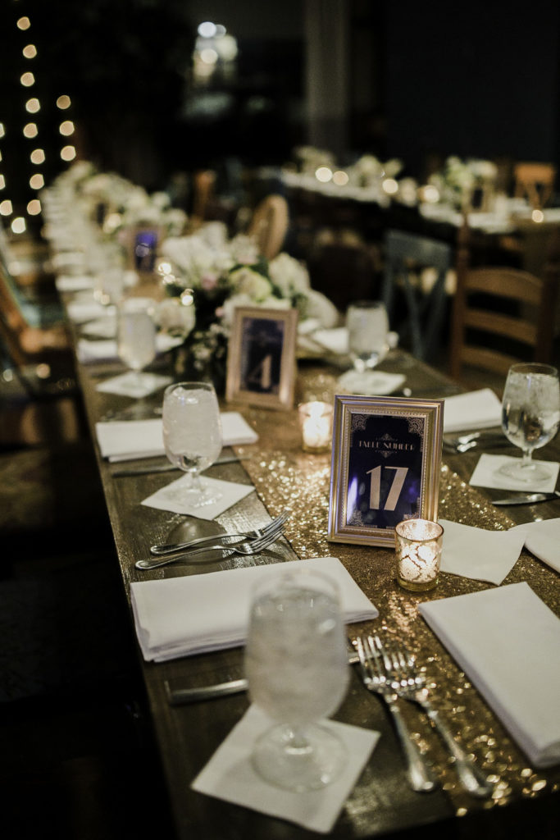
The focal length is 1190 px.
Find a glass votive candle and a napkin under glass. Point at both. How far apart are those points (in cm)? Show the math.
Glass votive candle: at (418, 554), depth ≈ 110.9 cm
Napkin under glass: at (220, 607), depth ≈ 107.0 cm
Gap in the image plane ≈ 18.7 cm
Depth gap = 110.9 - 107.0 = 3.9 cm
Straight-line distance = √(gap in the image plane² + depth gap²) = √(18.7² + 3.9²) = 19.1 cm
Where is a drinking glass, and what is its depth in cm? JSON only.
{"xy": [298, 677], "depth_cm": 84.0}
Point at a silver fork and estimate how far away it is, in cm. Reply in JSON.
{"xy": [389, 698], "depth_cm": 96.2}
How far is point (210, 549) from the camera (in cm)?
119.2
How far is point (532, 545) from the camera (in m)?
1.183
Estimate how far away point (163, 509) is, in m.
1.303
